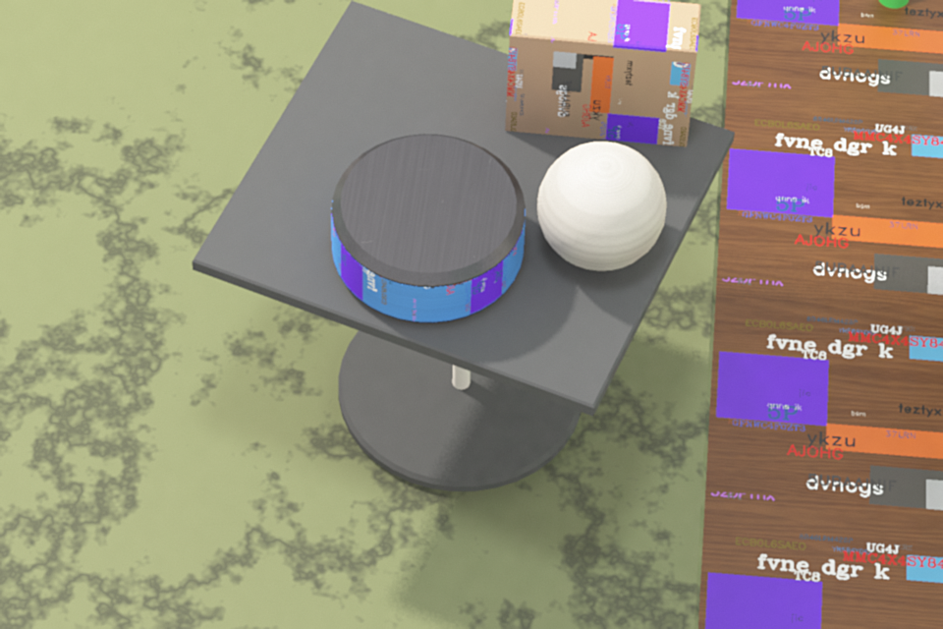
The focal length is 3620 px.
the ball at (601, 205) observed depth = 1.56 m
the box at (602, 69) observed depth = 1.61 m
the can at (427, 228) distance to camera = 1.57 m
